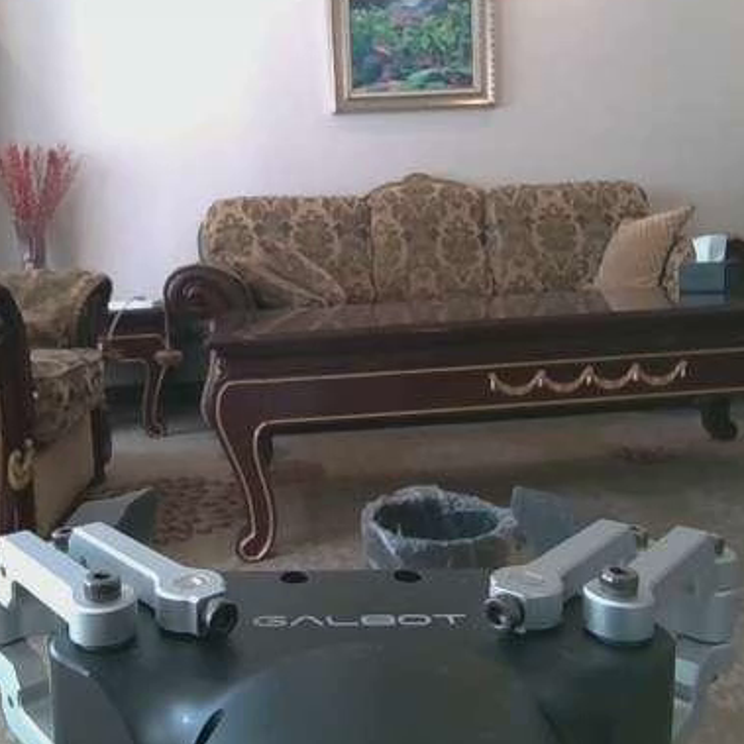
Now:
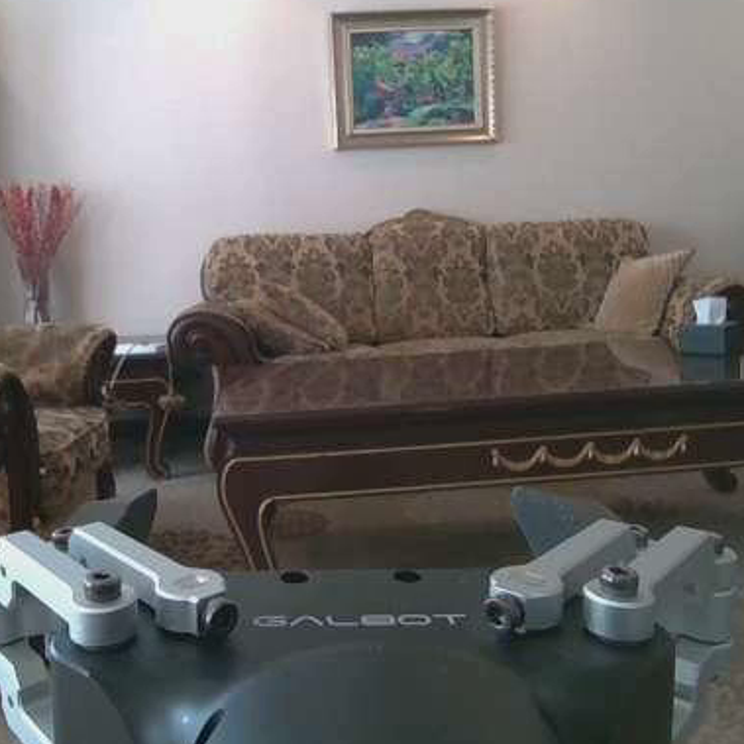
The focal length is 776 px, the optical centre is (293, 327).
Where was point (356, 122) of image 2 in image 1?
[354, 86]
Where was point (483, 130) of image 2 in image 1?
[482, 94]
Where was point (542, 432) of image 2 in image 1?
[541, 357]
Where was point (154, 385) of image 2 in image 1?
[150, 342]
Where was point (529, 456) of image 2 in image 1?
[527, 380]
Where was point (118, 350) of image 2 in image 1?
[114, 305]
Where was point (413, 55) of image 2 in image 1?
[411, 19]
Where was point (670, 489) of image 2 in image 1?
[669, 439]
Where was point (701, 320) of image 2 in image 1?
[701, 258]
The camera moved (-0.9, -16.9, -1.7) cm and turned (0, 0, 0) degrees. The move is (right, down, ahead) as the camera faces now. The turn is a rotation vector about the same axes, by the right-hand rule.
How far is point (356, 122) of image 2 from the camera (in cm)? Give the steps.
Match in image 1: (354, 86)
Lens distortion: small
With the camera's turn undone = (354, 86) rotated by (0, 0, 0) degrees = (354, 86)
Disparity in y = 86 - 122 = -36 px
Pixels from centre = 86 - 327 = -241 px
Depth = (focal length × move down - pixels from centre × move ahead) / disparity = (776 × (-16.9) - (-241) × (-1.7)) / (-36) = (-13114.4 - 409.7) / (-36) = -13524.1 / (-36) = 375.7 cm
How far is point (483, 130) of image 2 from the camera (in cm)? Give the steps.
Match in image 1: (482, 94)
Lens distortion: small
With the camera's turn undone = (482, 94) rotated by (0, 0, 0) degrees = (482, 94)
Disparity in y = 94 - 130 = -36 px
Pixels from centre = 94 - 327 = -233 px
Depth = (focal length × move down - pixels from centre × move ahead) / disparity = (776 × (-16.9) - (-233) × (-1.7)) / (-36) = (-13114.4 - 396.1) / (-36) = -13510.5 / (-36) = 375.3 cm
